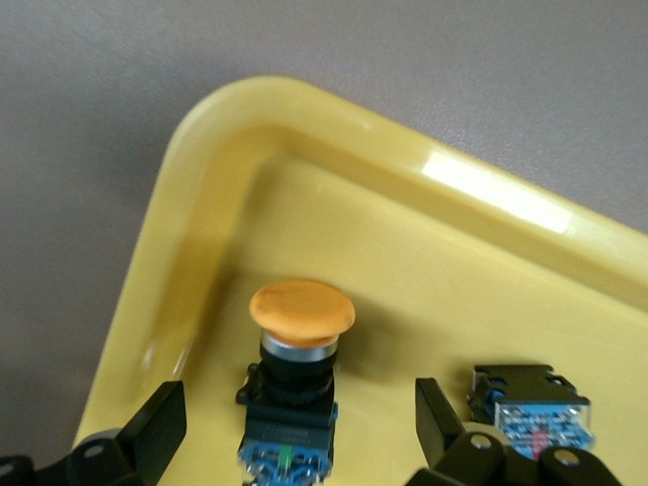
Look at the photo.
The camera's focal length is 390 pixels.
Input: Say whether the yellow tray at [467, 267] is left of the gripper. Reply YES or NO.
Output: NO
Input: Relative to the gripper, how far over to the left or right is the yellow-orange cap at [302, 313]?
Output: right: 0.2 cm
